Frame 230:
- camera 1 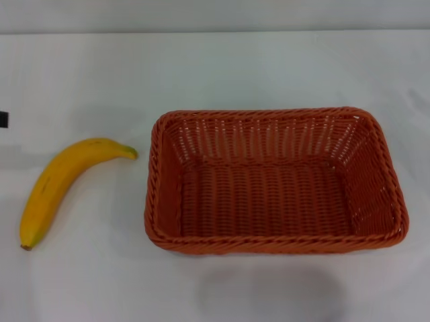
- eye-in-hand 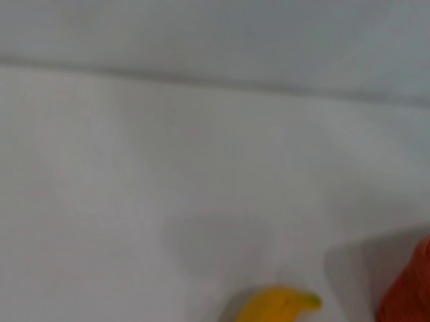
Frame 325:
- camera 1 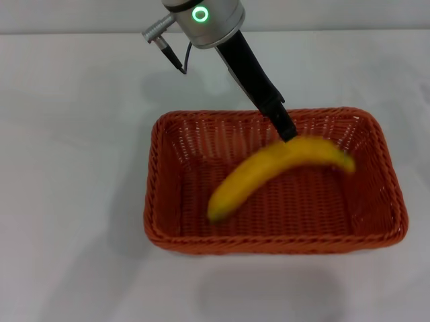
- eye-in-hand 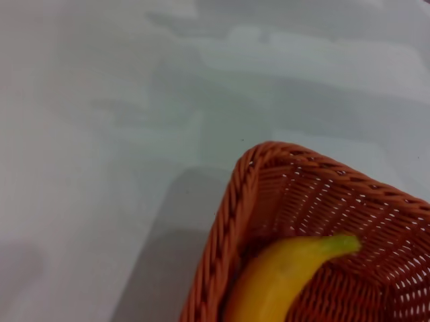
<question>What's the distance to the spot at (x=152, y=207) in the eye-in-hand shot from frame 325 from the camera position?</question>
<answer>roughly 0.307 metres</answer>
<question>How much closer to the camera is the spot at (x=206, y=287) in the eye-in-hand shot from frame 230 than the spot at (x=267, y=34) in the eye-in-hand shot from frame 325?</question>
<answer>0.101 metres</answer>
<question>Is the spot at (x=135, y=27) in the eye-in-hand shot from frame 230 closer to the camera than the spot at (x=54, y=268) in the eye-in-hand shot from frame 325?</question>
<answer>nope</answer>
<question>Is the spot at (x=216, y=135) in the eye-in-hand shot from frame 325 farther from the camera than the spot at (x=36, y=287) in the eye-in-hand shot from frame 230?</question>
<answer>yep</answer>
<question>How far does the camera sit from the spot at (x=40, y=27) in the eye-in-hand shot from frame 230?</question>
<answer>roughly 0.350 metres</answer>
